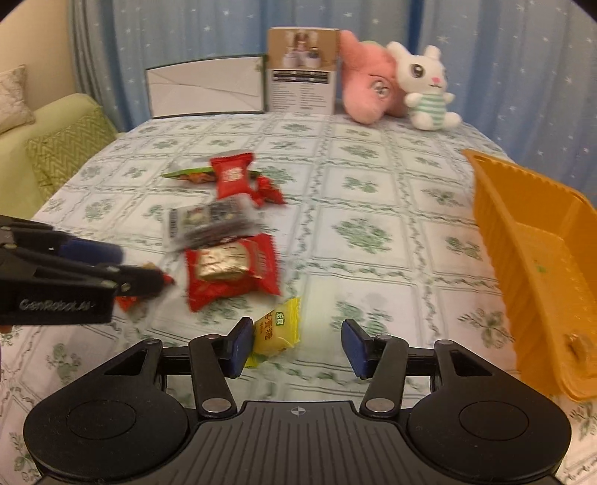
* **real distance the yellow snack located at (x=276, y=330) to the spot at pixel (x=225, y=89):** 513 mm.
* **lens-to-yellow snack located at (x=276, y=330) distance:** 126 mm.
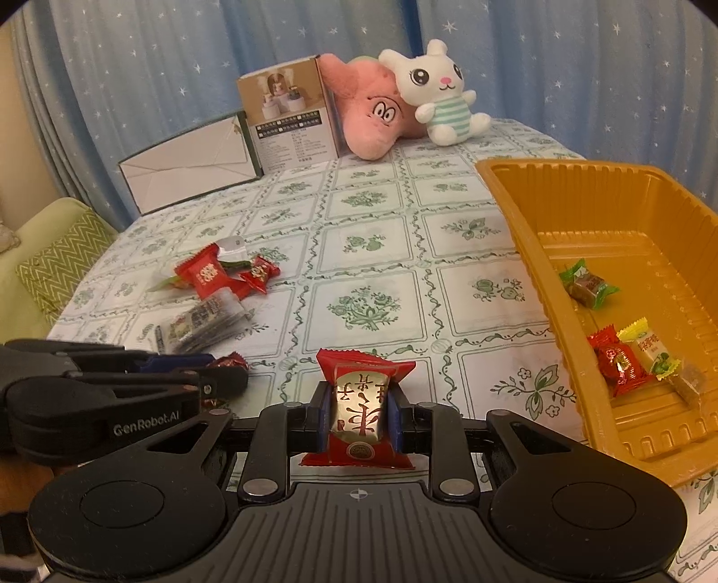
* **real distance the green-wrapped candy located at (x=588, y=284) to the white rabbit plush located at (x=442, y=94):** 377 mm.
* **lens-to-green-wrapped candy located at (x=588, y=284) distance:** 192 mm.
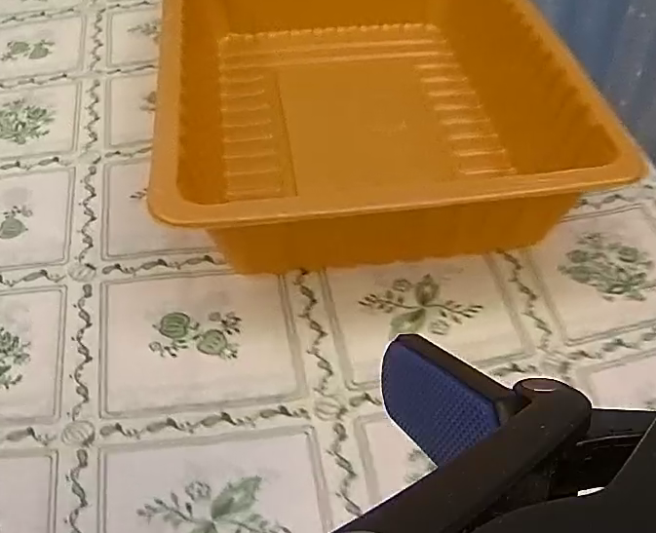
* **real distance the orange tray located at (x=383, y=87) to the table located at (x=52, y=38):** 235 mm.
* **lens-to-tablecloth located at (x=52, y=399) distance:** 284 mm.
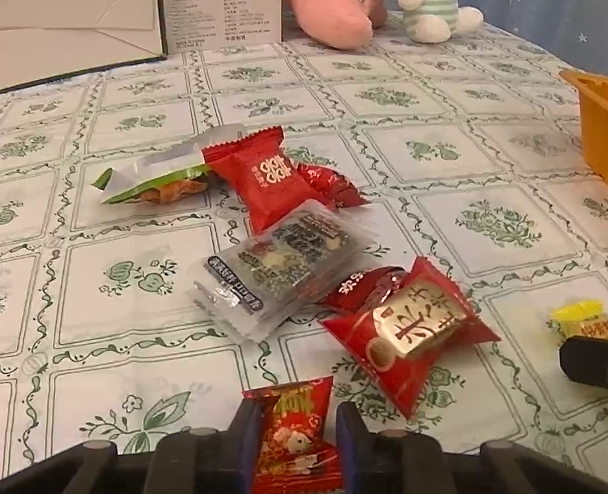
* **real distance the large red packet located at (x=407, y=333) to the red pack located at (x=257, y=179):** 119 mm.
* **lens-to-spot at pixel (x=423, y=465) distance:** 83 mm.
